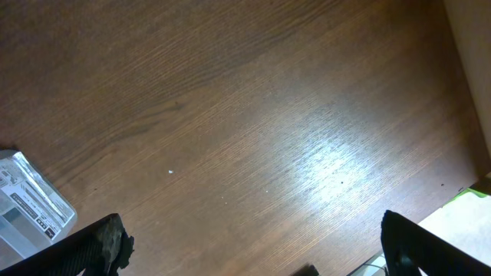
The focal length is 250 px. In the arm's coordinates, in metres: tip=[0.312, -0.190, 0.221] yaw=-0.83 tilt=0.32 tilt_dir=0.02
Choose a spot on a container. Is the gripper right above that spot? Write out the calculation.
Container: at (38, 215)
Spot straight below the gripper: (206, 130)
Error right in the image ≈ -0.169 m
Error up in the image ≈ -0.069 m
Image right, in the arm's axes = (cos(yaw), sin(yaw)) = (cos(-0.83), sin(-0.83)) = (0.675, -0.738)
Image up, in the arm's axes = (-sin(yaw), cos(yaw)) = (0.738, 0.675)
Move = error right × image right + error up × image up = -0.169 × (0.675, -0.738) + (-0.069) × (0.738, 0.675) = (-0.165, 0.078) m
Target = tip + move = (0.312, -0.190) + (-0.165, 0.078) = (0.147, -0.112) m
Length of the move = √((-0.165)² + 0.078²) = 0.183 m
Lined up (within 0.02 m)? 0.183 ≥ 0.02, so no
